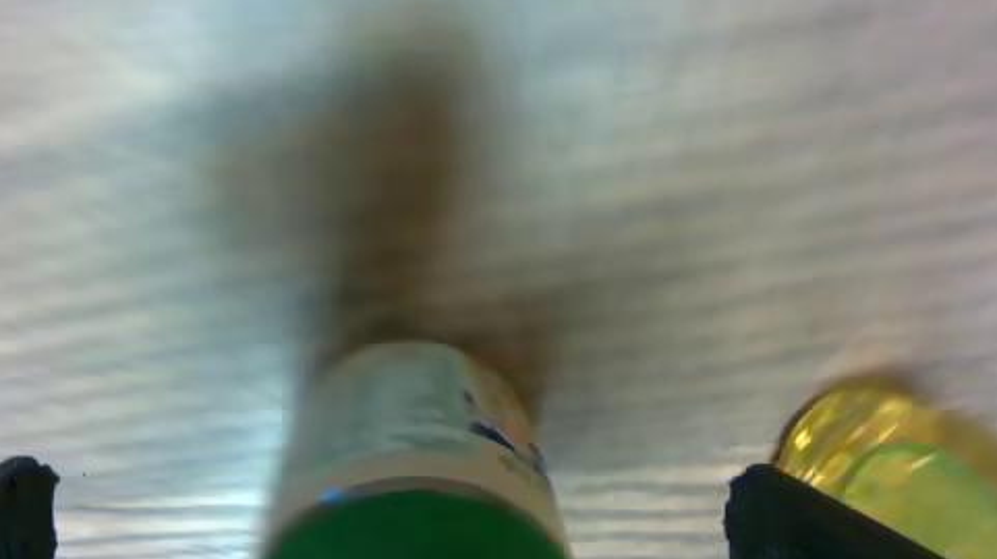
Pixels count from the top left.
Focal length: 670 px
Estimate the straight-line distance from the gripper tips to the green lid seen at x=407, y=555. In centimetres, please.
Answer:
1.5 centimetres
